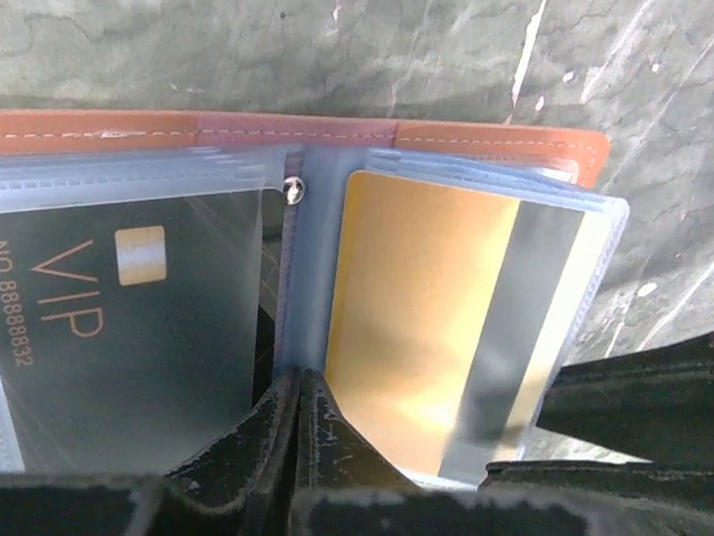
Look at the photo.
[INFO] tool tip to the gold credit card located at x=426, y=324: 3.8 centimetres.
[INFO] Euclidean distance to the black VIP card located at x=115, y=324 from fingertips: 5.8 centimetres.
